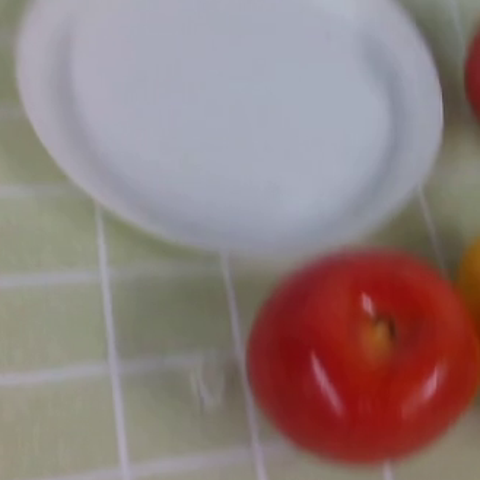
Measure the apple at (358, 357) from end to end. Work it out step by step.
Real size ~ 7.7 cm
Opposite edges: (255, 399), (468, 314)
Size in the image = sqrt((468 - 255)**2 + (399 - 314)**2) = 229 px
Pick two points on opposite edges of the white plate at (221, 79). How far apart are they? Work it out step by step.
Real size ~ 18.5 cm
Opposite edges: (18, 50), (440, 124)
Size in the image = sqrt((440 - 18)**2 + (124 - 50)**2) = 428 px
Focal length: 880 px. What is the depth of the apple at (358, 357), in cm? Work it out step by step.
Distance from the camera = focal length * real size / size in the image = 880 * 7.7 / 229 = 29.6 cm
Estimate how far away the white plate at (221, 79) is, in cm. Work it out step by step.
Distance from the camera = focal length * real size / size in the image = 880 * 18.5 / 428 = 38.0 cm
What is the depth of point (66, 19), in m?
0.389
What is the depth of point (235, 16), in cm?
42.0
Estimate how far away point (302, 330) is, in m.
0.281
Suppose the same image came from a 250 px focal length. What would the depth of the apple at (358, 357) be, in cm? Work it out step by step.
Distance from the camera = focal length * real size / size in the image = 250 * 7.7 / 229 = 8.4 cm
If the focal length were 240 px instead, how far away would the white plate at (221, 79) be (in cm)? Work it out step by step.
Distance from the camera = focal length * real size / size in the image = 240 * 18.5 / 428 = 10.4 cm
